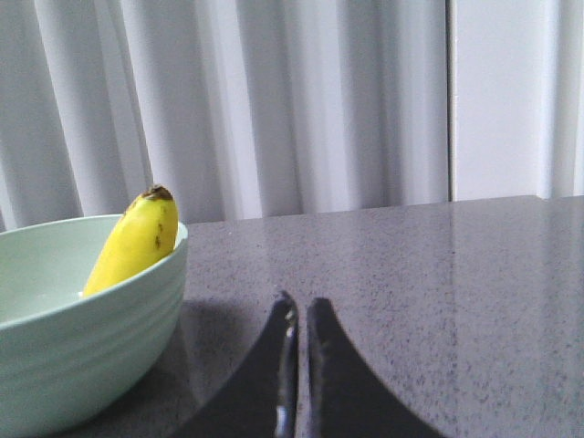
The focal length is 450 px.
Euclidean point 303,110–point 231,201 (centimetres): 18.0
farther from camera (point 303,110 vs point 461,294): point 303,110
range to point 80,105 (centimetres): 65.8
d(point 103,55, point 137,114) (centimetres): 9.3
